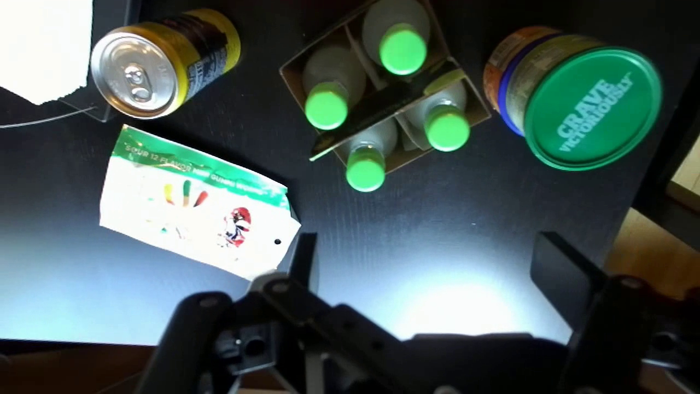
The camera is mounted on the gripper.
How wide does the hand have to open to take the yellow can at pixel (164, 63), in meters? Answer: 0.059 m.
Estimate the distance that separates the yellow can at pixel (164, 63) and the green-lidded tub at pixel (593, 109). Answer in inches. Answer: 11.3 in.
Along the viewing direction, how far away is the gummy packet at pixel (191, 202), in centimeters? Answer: 44.9 cm.
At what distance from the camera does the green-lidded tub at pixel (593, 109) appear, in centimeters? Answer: 27.8 cm.
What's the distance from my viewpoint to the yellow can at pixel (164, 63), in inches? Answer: 10.0 in.
